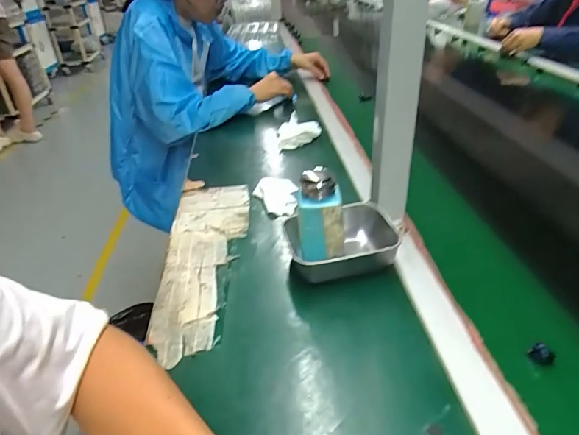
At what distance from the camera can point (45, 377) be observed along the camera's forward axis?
31.7cm

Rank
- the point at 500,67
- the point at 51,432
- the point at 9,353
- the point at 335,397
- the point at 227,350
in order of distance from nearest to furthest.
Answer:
the point at 9,353 → the point at 51,432 → the point at 335,397 → the point at 227,350 → the point at 500,67

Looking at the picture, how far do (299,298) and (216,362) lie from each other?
0.401 ft

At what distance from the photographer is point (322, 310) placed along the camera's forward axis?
48.2cm

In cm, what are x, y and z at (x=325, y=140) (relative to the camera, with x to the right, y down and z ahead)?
(7.5, -16.2, 86.4)

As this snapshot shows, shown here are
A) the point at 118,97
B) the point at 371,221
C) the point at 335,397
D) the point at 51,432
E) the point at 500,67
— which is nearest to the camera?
the point at 51,432

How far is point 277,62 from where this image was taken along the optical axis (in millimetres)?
1274

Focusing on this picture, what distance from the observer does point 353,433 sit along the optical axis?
361mm

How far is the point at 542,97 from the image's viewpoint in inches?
63.51

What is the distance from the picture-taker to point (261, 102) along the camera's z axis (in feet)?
3.60

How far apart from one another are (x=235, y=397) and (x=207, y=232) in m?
0.28

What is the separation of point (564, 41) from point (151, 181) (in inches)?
53.71

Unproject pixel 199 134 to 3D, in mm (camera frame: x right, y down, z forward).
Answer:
(-216, -199, 969)

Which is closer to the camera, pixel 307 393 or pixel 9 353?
pixel 9 353

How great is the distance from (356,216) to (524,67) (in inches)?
44.77

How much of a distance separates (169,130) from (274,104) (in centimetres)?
29.5

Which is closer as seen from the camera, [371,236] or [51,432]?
[51,432]

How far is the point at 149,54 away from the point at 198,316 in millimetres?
699

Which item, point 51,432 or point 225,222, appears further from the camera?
point 225,222

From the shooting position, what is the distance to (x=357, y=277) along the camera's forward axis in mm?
507

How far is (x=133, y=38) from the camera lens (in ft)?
3.05

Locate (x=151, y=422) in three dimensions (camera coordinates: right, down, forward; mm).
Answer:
(-99, 147, 304)

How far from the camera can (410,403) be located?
37.9 cm
